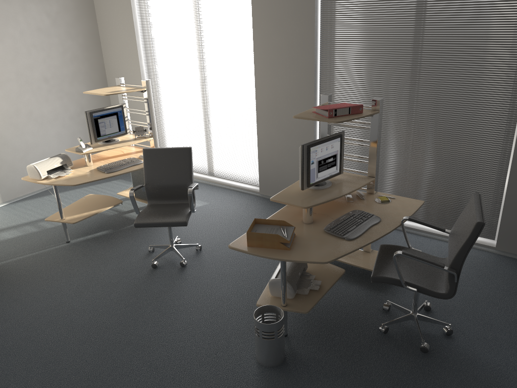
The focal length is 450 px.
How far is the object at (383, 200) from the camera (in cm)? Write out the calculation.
Endpoints: (375, 199), (390, 201)
Real span ≈ 13.1 cm
Span in pixels = √((390 - 375)² + (201 - 199)²) = 15 px
Distance = focal length × real span / span in pixels = 450 × 13.1 / 15 = 393.0 cm
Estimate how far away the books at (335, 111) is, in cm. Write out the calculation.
Endpoints: (315, 112), (363, 105)
Real span ≈ 39.4 cm
Span in pixels = √((363 - 315)² + (112 - 105)²) = 49 px
Distance = focal length × real span / span in pixels = 450 × 39.4 / 49 = 361.8 cm
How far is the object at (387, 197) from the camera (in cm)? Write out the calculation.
Endpoints: (378, 195), (395, 198)
Real span ≈ 14.6 cm
Span in pixels = √((395 - 378)² + (198 - 195)²) = 17 px
Distance = focal length × real span / span in pixels = 450 × 14.6 / 17 = 386.5 cm
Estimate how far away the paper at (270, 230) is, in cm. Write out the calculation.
Endpoints: (254, 225), (292, 234)
Real span ≈ 28.4 cm
Span in pixels = √((292 - 254)² + (234 - 225)²) = 39 px
Distance = focal length × real span / span in pixels = 450 × 28.4 / 39 = 327.7 cm
